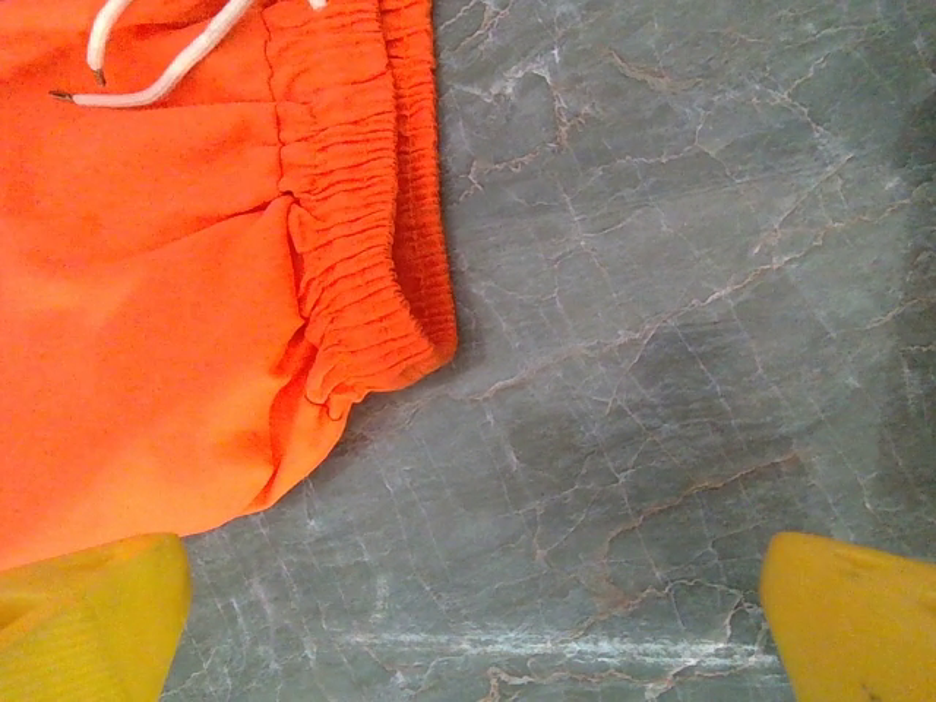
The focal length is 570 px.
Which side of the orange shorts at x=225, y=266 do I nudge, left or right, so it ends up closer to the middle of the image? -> Left
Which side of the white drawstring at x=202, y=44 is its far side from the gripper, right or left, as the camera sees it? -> Left
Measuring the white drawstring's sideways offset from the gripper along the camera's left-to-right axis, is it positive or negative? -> Negative
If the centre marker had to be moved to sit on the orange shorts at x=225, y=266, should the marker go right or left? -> Left
